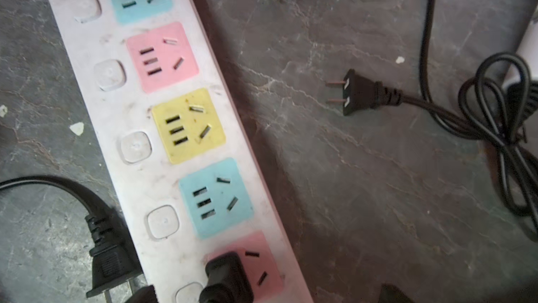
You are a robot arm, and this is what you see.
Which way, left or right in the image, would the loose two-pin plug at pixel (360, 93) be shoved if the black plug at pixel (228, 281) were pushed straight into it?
Right
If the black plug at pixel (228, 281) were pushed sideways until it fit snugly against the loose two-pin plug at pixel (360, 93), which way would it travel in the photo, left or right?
Right
